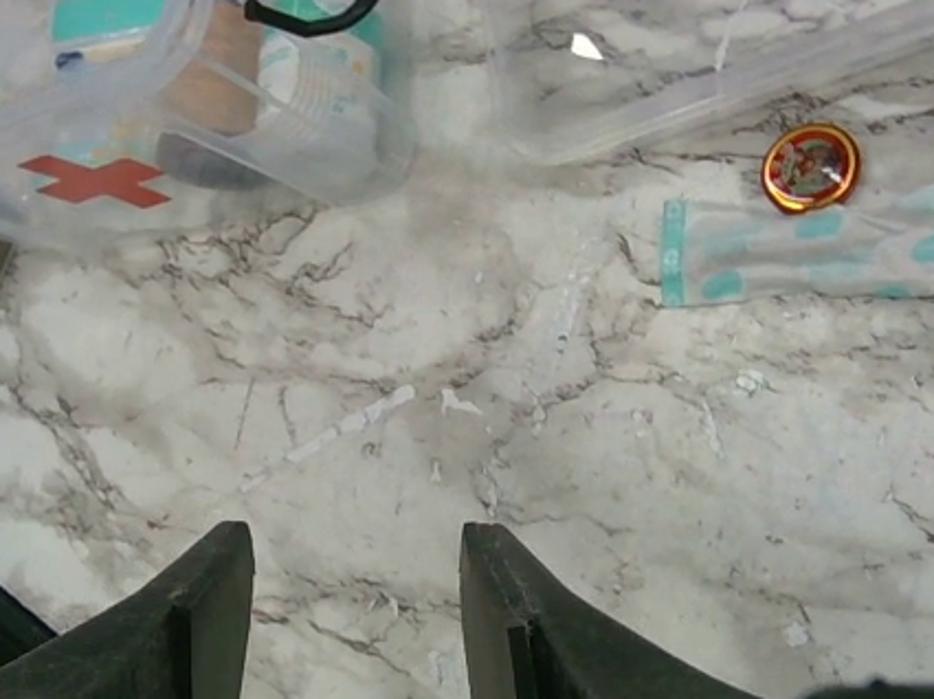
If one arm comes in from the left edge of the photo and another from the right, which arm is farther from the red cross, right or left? Right.
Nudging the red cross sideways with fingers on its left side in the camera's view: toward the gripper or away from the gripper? Toward the gripper.
